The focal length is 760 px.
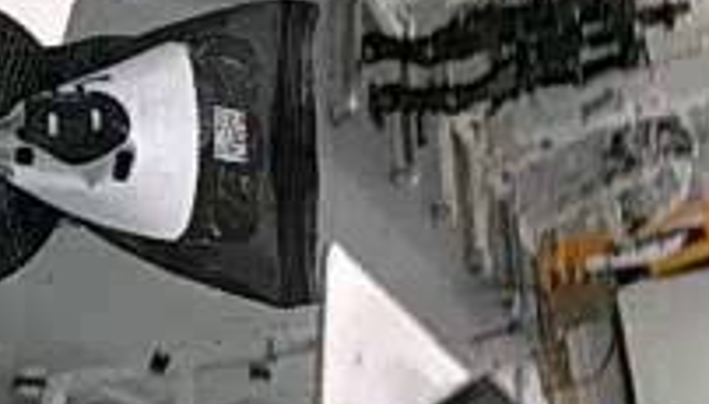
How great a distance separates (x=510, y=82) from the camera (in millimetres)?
3316

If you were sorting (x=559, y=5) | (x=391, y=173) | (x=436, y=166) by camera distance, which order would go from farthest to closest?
(x=436, y=166) → (x=391, y=173) → (x=559, y=5)

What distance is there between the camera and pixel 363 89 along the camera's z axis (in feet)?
11.091

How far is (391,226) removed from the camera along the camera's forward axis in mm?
3492

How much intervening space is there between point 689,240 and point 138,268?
4.734 metres

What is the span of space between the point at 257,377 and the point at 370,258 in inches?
75.98

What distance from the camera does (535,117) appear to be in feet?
17.712

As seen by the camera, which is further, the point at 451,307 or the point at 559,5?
the point at 451,307

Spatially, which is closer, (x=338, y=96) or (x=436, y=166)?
(x=338, y=96)

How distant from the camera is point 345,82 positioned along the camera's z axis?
3.213 m

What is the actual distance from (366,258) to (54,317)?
1.718m

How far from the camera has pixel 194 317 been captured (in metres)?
1.993

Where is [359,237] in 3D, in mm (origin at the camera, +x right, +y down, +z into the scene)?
(17, 137, 3121)

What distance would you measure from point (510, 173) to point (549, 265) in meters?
0.948

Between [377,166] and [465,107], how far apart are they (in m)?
0.472

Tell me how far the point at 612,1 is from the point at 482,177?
6.855 feet

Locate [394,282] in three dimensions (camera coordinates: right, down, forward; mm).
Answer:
(170, 346, 3379)

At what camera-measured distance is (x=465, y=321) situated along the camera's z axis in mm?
4237

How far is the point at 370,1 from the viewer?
11.652ft

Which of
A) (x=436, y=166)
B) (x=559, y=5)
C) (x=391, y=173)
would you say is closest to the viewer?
(x=559, y=5)

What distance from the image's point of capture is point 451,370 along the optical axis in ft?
5.140

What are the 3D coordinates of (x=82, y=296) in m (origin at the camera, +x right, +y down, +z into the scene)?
(-0.587, 0.204, 1.624)

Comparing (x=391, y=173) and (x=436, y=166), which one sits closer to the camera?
(x=391, y=173)
